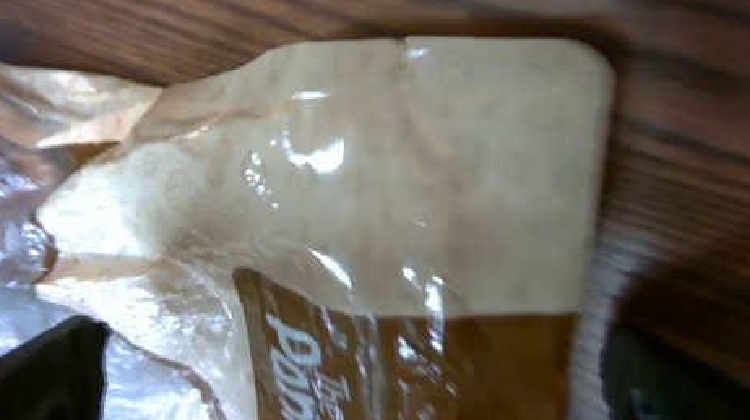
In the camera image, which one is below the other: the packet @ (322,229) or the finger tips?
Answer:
The finger tips.
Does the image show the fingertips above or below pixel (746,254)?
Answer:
Below.
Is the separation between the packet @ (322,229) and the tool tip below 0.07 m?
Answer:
Yes.
